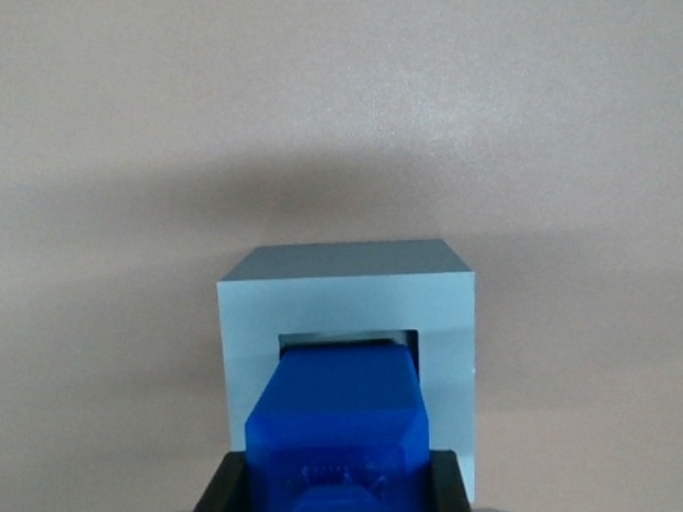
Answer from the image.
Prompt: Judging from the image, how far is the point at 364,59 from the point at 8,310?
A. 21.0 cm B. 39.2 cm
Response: A

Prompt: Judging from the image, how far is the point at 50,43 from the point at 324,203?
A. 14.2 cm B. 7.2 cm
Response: A

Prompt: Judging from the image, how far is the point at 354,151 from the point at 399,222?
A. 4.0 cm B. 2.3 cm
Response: A

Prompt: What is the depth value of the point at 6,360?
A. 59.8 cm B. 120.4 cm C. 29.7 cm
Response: C

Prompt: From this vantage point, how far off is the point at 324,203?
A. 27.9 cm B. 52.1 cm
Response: A

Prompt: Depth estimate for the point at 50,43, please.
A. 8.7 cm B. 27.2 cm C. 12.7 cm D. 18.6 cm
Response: B

